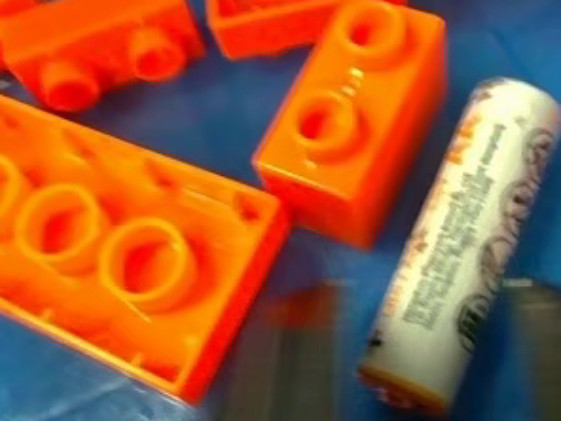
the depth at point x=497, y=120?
4.4 inches.
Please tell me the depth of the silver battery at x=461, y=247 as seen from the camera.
4.1 inches.
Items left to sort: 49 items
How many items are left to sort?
49 items
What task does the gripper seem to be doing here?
Picking up small objects
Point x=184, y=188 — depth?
4.5 inches.
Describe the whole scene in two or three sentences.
Several bright orange plastic building blocks lie on a shiny blue surface, one of them turned so its hollow underside shows. To the right is a white cylindrical battery with printed text on its side. Blurry dark shapes, likely the gripper's fingers, appear along the bottom edge.
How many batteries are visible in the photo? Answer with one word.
One
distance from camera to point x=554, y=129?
4.4 inches.
